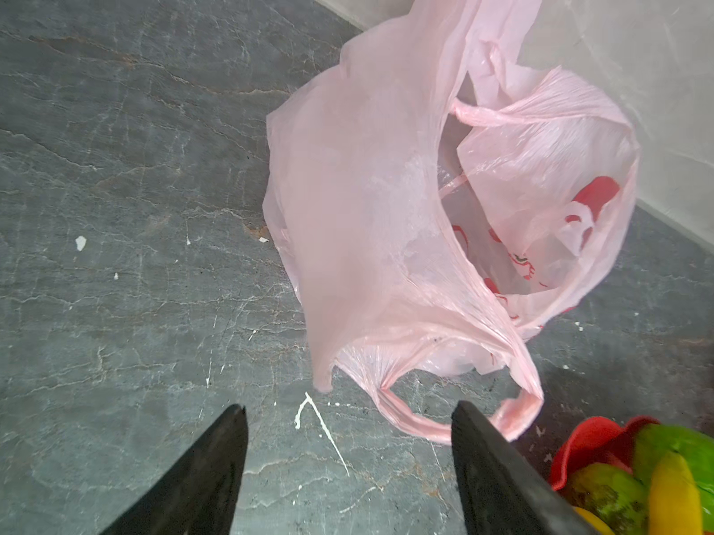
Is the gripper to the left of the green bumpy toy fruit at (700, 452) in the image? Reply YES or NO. YES
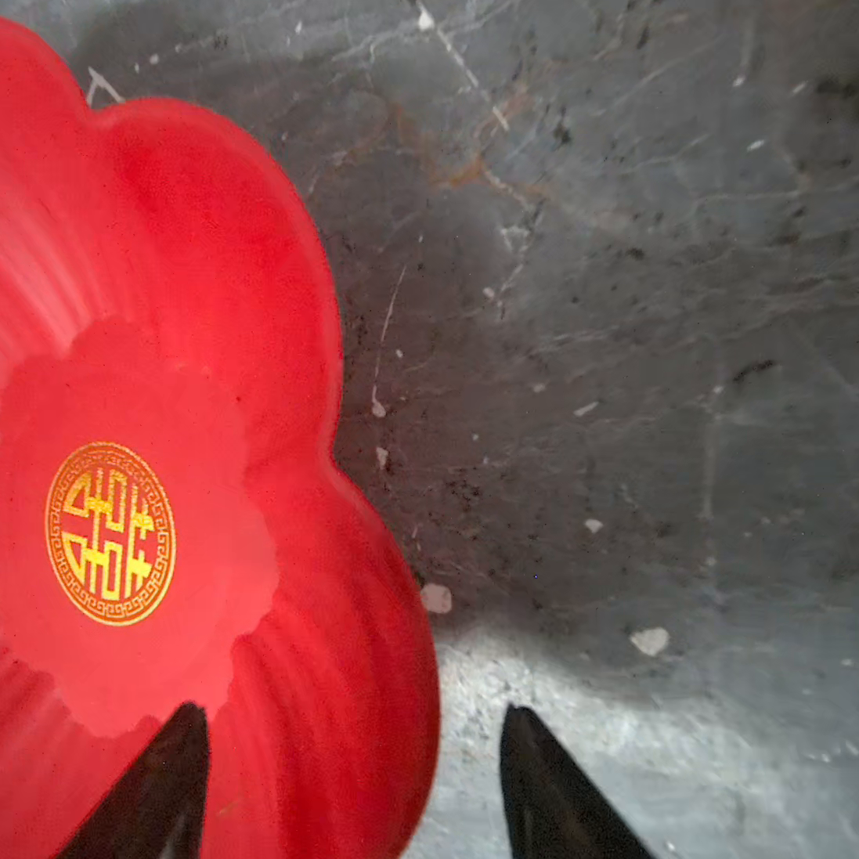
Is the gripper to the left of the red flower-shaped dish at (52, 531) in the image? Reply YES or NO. NO
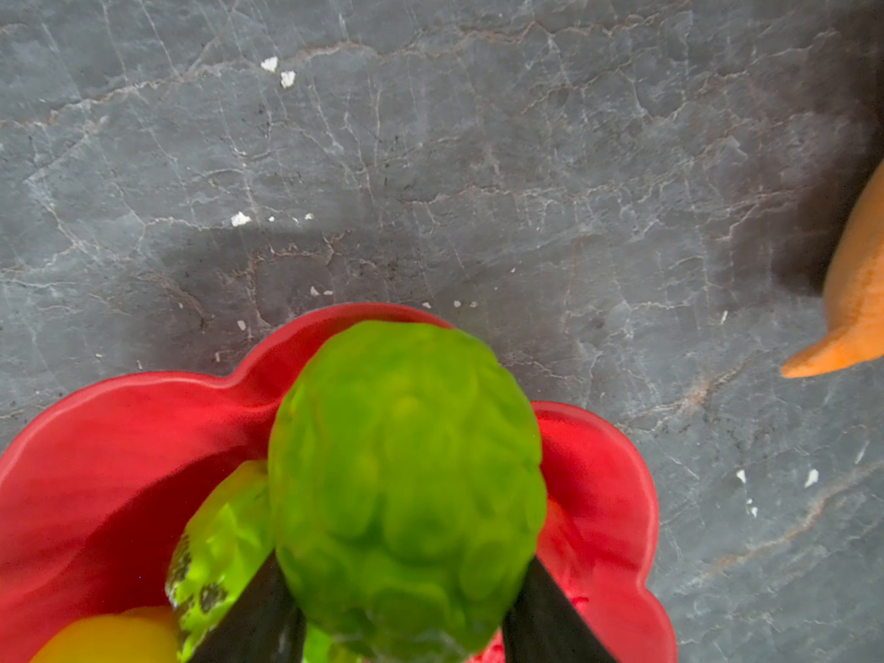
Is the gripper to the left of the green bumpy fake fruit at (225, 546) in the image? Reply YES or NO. NO
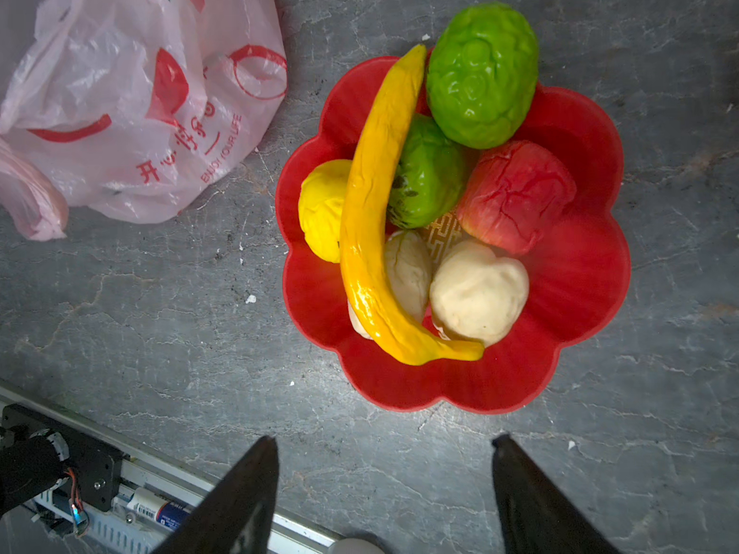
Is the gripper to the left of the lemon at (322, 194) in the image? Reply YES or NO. NO
